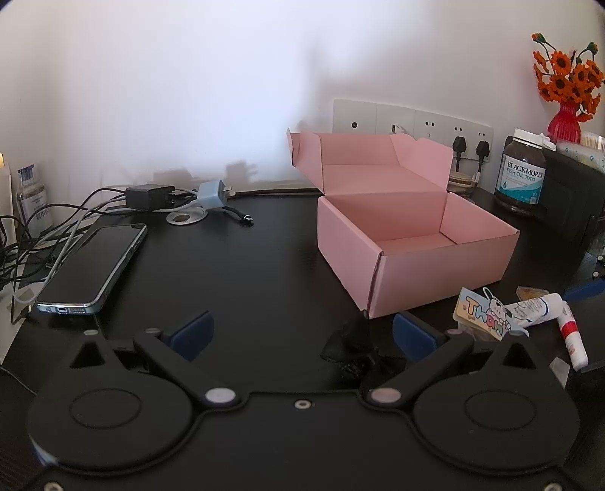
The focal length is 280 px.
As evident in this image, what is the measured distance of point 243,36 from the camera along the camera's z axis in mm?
357

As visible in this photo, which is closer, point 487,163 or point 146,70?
point 146,70

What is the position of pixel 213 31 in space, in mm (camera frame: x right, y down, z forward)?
(-143, -344, 341)

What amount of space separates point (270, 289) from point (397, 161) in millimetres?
293

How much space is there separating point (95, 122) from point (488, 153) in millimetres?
819

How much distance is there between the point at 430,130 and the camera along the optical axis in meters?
0.50

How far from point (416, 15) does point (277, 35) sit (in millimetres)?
288

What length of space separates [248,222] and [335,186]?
122mm

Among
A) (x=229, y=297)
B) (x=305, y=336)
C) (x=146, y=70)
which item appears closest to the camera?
(x=305, y=336)

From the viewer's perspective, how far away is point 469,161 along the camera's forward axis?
0.55m

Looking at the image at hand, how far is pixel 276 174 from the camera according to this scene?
1.573ft

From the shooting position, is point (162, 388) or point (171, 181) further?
point (171, 181)

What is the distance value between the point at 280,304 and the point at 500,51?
29.85 inches

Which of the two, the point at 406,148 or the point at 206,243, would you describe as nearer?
the point at 206,243

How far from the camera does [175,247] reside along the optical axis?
29.1 centimetres

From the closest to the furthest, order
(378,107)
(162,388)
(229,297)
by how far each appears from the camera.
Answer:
1. (162,388)
2. (229,297)
3. (378,107)

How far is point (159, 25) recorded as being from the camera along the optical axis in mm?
307

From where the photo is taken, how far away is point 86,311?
0.17 meters

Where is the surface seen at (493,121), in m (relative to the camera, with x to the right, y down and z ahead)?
(0.466, -0.305, 0.524)

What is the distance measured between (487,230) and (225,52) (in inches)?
17.63

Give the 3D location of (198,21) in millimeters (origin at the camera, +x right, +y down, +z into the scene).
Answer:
(-167, -361, 324)

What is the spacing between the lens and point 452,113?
497mm

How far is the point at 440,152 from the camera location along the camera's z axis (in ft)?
1.07
